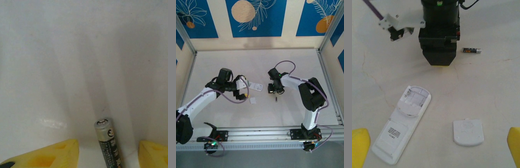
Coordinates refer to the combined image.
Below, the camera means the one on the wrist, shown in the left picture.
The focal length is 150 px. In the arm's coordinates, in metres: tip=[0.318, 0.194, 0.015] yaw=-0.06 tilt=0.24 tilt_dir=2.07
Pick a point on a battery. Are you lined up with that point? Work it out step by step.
Battery: pixel (109, 153)
Going straight down, the gripper lands at: (109, 146)
Gap right in the picture ≈ 0.002 m
Gap up in the picture ≈ 0.001 m
Picture right, in the arm's axes = (cos(yaw), sin(yaw)) = (cos(-0.06), sin(-0.06)) = (0.998, -0.060)
Picture up, in the arm's axes = (-sin(yaw), cos(yaw)) = (0.060, 0.998)
Move = gap right × picture right + gap up × picture up = 0.002 × (0.998, -0.060) + 0.001 × (0.060, 0.998) = (0.002, 0.001) m
New position = tip + move = (0.318, 0.194) + (0.002, 0.001) = (0.320, 0.195) m
Length of the move = √(0.002² + 0.001²) = 0.002 m
Lined up (within 0.02 m)? 0.002 < 0.02, so yes
